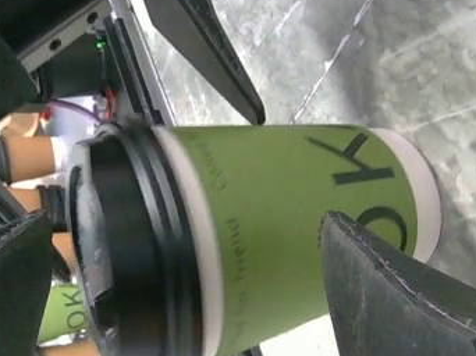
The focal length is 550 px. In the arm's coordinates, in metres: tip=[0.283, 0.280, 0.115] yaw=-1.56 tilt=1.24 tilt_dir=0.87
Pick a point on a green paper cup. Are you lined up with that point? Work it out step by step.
Green paper cup: at (196, 220)
Where the gripper would land if it went straight down: (186, 221)
Error right in the picture ≈ 0.002 m
Error up in the picture ≈ 0.001 m
Picture right, in the arm's axes = (cos(yaw), sin(yaw)) = (cos(-1.56), sin(-1.56)) = (0.011, -1.000)
Picture up, in the arm's axes = (-sin(yaw), cos(yaw)) = (1.000, 0.011)
Move = error right · picture right + error up · picture up = 0.002 · (0.011, -1.000) + 0.001 · (1.000, 0.011) = (0.001, -0.002) m
Goal = tip + move = (0.283, 0.280) + (0.001, -0.002) = (0.284, 0.278) m
Length of the move = √(0.001² + (-0.002)²) = 0.002 m
Lined up (within 0.02 m)? 0.002 < 0.02, so yes
